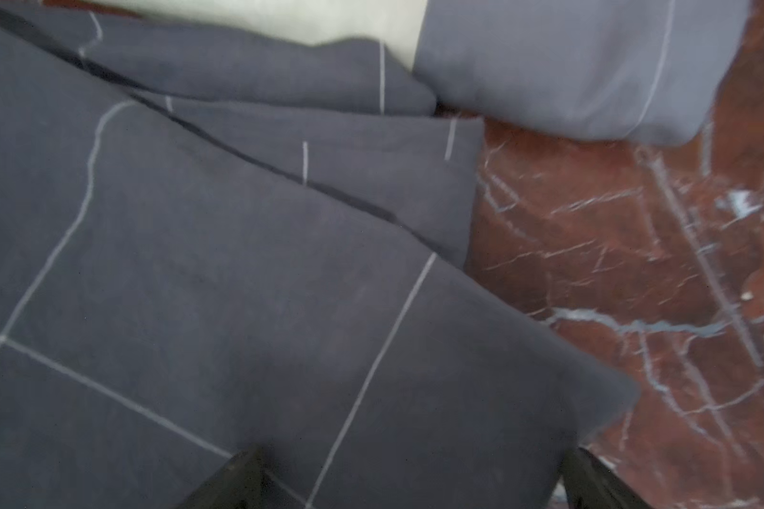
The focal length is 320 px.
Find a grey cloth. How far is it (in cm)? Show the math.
Location: (575, 68)
Edge pixels: (415, 72), (725, 72)
Size in the image = 725 − 415 = 310 px
True size ≈ 9.4 cm
Depth = focal length × true size / size in the image = 320 × 9.4 / 310 = 9.7 cm
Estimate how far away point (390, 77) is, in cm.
9.8
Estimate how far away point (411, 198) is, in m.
0.102
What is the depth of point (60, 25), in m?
0.100
